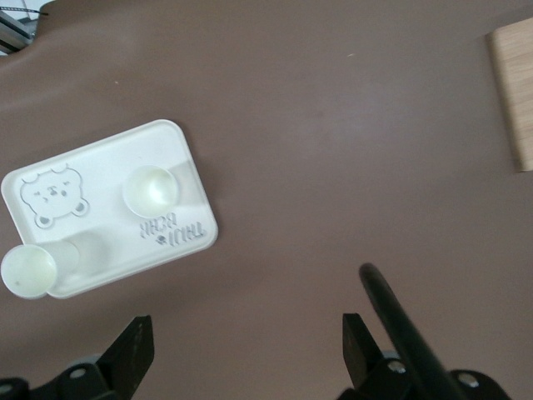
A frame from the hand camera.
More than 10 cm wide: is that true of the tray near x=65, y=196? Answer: yes
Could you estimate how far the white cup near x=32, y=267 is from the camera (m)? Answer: around 0.448 m
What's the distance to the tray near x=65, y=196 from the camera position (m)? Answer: around 0.528 m
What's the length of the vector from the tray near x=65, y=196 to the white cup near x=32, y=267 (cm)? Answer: around 12.8 cm
